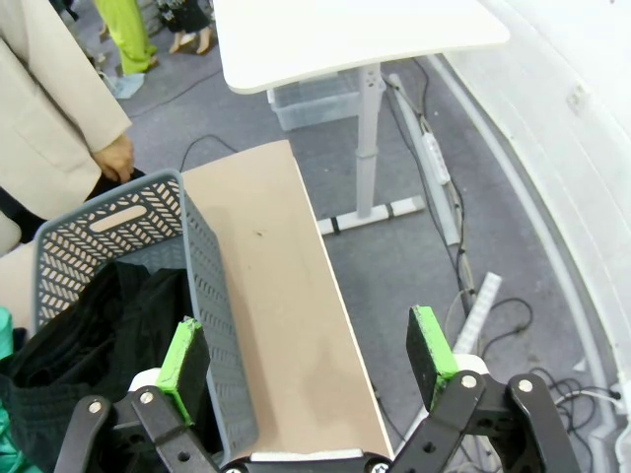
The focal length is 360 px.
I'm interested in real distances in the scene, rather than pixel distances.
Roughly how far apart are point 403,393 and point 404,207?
0.725 metres

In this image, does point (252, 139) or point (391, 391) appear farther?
point (252, 139)

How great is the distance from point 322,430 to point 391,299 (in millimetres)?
995

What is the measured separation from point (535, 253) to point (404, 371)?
0.736 m

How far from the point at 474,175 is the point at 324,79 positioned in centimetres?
86.6

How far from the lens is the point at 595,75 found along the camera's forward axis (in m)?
0.774

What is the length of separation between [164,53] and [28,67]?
6.520ft

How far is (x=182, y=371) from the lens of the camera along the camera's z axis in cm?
10.6

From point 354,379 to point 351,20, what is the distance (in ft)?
2.165

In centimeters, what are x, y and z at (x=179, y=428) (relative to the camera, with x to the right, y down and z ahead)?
(-3.5, 4.8, 8.0)

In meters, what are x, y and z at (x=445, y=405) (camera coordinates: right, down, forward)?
(0.032, 0.040, 0.080)

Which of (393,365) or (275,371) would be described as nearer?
(275,371)

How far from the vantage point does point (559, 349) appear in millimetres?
1132

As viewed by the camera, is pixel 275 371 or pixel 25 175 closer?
pixel 275 371

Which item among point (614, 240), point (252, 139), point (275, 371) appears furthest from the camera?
point (252, 139)

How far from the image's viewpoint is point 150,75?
2.009 m

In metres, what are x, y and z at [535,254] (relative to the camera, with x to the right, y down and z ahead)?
(0.915, 0.046, 1.299)

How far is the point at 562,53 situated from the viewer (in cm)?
87.8

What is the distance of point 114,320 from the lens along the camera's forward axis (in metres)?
0.401

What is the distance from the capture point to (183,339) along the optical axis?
118 millimetres

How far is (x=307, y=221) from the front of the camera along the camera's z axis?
0.451 meters

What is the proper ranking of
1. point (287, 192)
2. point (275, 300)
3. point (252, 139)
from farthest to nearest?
1. point (252, 139)
2. point (287, 192)
3. point (275, 300)

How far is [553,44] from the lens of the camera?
2.954 ft
